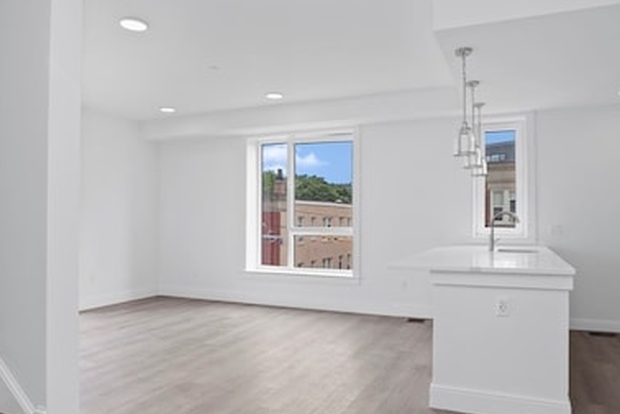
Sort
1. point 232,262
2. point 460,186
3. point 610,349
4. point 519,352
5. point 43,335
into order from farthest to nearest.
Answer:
point 232,262, point 460,186, point 610,349, point 519,352, point 43,335

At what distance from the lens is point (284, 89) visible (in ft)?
17.2

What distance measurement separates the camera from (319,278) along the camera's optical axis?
611 cm

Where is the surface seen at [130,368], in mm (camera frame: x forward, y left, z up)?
(3642, 1361, -1232)

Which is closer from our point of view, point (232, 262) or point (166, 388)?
point (166, 388)

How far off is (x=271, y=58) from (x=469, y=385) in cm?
300

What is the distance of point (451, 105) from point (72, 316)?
4.21 meters

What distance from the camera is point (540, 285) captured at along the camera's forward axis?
2706mm

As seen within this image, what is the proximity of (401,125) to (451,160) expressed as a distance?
741mm

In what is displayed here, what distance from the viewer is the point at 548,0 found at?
2.68 m

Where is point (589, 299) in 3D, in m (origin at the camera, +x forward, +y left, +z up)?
(4.92, -2.93, -0.97)

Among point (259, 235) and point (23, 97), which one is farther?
point (259, 235)

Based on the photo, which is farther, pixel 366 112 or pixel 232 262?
pixel 232 262

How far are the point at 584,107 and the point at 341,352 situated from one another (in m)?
3.58

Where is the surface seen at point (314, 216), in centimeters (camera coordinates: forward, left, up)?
(649, -6, -13)

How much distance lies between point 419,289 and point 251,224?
2.51m

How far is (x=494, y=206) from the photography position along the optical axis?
5.33m

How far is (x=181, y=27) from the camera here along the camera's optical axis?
11.5 ft

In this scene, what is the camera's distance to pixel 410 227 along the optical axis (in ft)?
18.5

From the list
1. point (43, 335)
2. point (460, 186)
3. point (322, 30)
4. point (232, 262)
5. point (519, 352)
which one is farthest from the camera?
point (232, 262)

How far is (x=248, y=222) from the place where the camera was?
6.68 m

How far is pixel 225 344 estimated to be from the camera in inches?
173

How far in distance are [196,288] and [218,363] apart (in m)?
3.31
